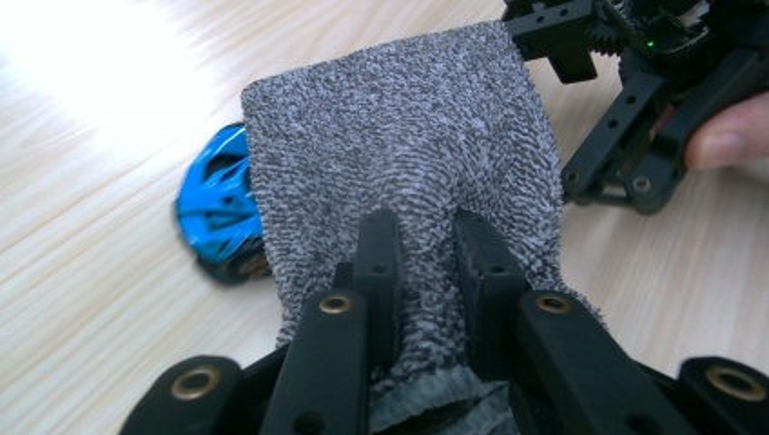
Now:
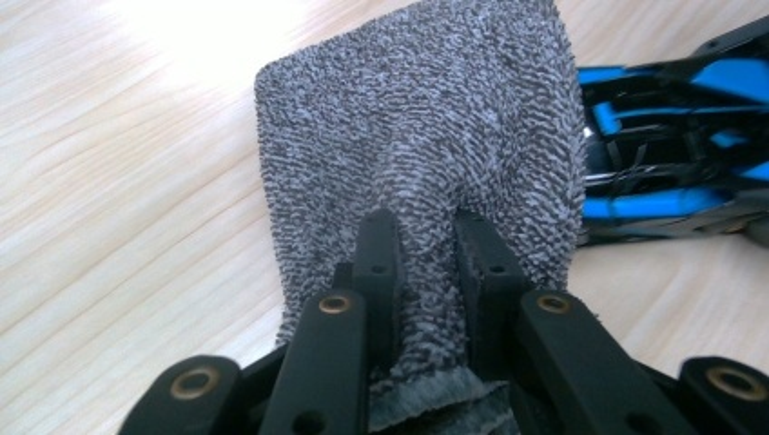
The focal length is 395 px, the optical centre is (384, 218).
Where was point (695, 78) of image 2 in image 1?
moved
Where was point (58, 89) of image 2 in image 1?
out of view
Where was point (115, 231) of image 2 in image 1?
out of view
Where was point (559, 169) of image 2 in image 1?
moved
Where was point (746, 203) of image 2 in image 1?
moved
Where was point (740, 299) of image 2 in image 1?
hidden
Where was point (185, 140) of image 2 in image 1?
out of view
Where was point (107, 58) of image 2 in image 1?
out of view
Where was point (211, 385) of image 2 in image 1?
on the gripper
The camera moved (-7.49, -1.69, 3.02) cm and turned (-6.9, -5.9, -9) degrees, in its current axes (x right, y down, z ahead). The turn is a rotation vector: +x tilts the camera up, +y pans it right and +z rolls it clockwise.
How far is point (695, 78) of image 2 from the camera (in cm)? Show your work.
In image 1: it moved, so can't triangulate
Depth by eye: about 14.2 cm
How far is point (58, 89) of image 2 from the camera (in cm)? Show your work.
In image 1: out of view, so can't triangulate
Depth by eye: about 16.2 cm
